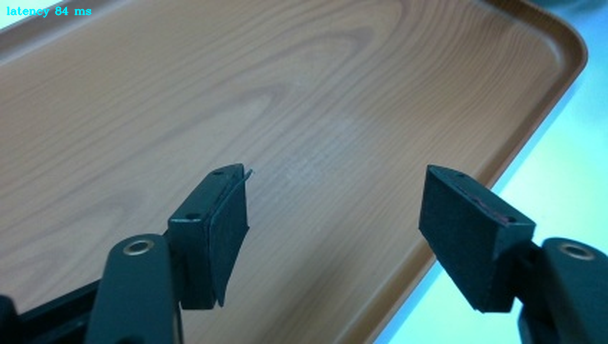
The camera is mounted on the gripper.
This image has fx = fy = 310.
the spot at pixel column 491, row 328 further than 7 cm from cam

Yes.

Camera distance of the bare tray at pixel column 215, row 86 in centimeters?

18.7 cm.

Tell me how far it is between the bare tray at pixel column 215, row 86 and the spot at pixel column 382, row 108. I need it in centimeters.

10.0 cm.

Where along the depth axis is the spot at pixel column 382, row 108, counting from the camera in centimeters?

18.4 cm.

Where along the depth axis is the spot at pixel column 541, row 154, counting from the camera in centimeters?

17.6 cm.

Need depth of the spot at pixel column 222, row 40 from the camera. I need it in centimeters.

20.4 cm.

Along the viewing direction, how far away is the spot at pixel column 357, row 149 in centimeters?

17.1 cm.

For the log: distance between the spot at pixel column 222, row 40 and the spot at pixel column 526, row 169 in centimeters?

19.9 cm.

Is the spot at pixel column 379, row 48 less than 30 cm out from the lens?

Yes.

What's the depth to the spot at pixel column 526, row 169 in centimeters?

17.1 cm.

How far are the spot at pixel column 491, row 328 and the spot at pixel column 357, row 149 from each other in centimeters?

10.3 cm.

